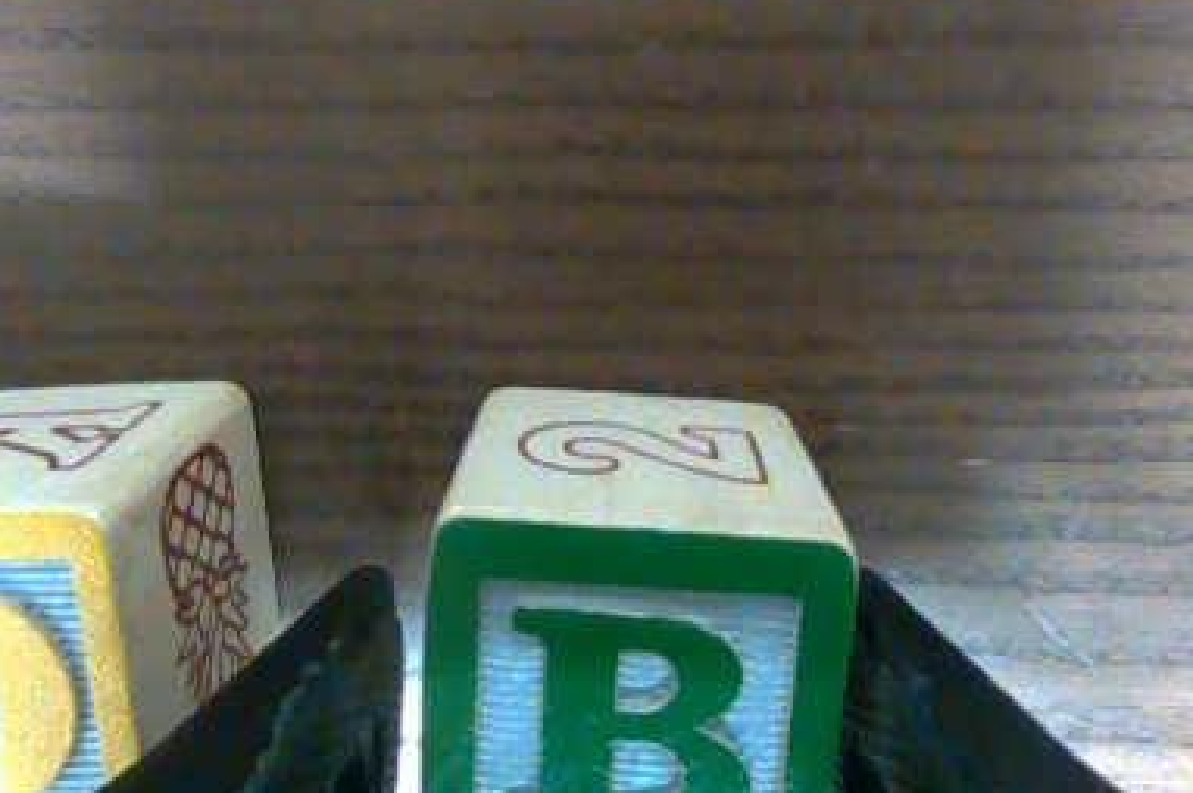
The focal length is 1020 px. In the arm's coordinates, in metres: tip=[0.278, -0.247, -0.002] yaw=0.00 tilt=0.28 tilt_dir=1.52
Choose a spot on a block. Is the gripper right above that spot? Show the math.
Block: pixel (644, 563)
Where the gripper would land: (590, 628)
Offset right in the image ≈ 0.004 m
Offset up in the image ≈ 0.015 m
Image right, in the arm's axes = (cos(yaw), sin(yaw)) = (cos(0.00), sin(0.00)) = (1.000, 0.000)
Image up, in the arm's axes = (-sin(yaw), cos(yaw)) = (0.000, 1.000)
Move = offset right × image right + offset up × image up = 0.004 × (1.000, 0.000) + 0.015 × (0.000, 1.000) = (0.004, 0.015) m
Goal = tip + move = (0.278, -0.247) + (0.004, 0.015) = (0.282, -0.232) m
Distance to move = √(0.004² + 0.015²) = 0.016 m
Lined up (within 0.02 m)? 0.016 < 0.02, so yes
